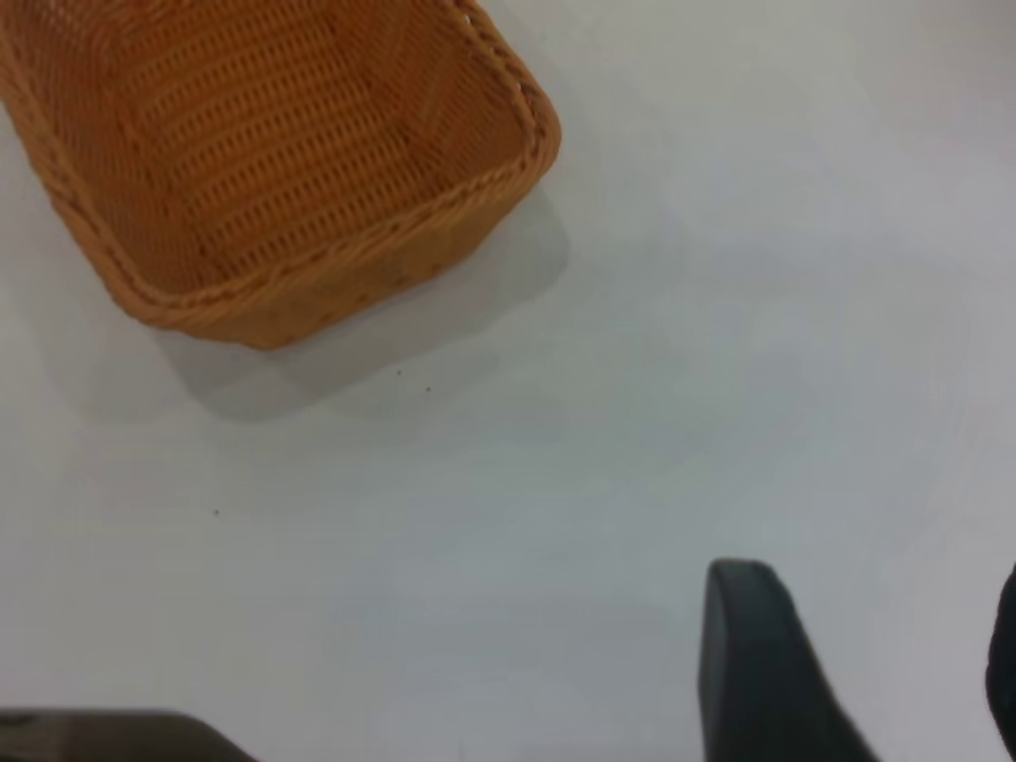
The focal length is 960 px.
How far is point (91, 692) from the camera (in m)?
0.395
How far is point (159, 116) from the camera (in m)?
0.513
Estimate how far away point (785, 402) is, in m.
0.446
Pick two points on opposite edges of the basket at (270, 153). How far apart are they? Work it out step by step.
Physical size ≈ 20.9 cm
Opposite edges: (38, 174), (543, 174)
Size in pixels = 543 − 38 = 505 px
